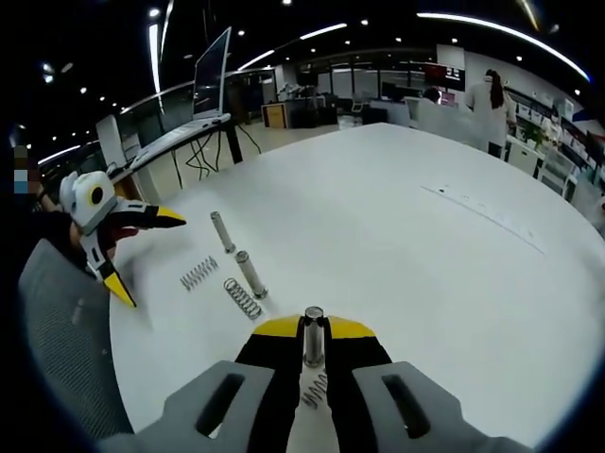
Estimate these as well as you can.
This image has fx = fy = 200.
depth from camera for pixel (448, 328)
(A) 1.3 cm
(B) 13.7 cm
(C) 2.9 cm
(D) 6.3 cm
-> (B)
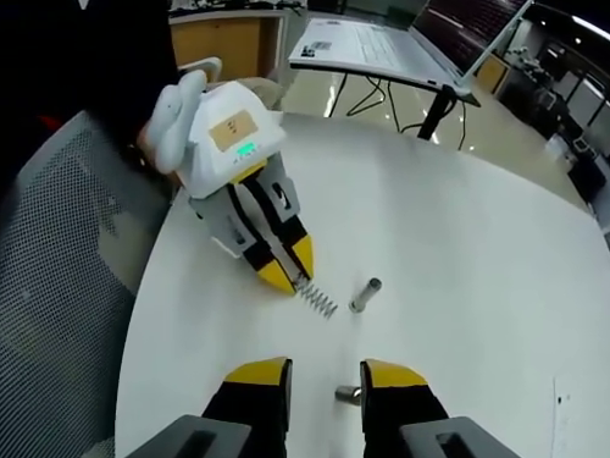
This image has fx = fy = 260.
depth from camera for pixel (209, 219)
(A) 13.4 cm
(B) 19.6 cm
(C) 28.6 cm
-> (B)
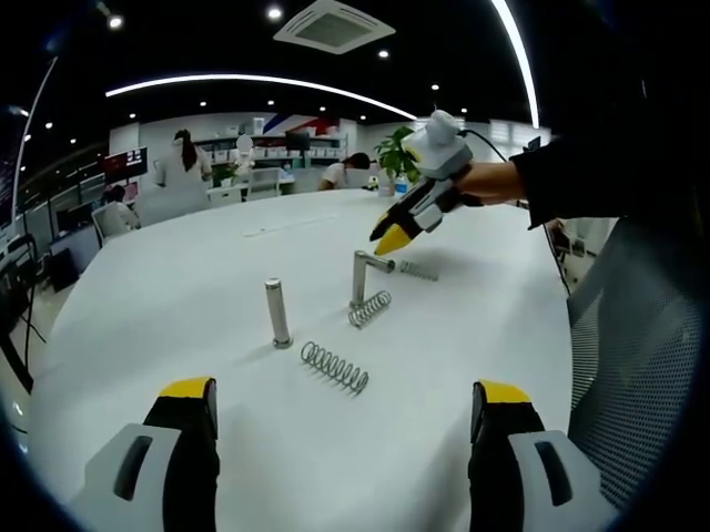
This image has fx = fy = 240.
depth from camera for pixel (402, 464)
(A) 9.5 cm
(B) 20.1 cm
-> (A)
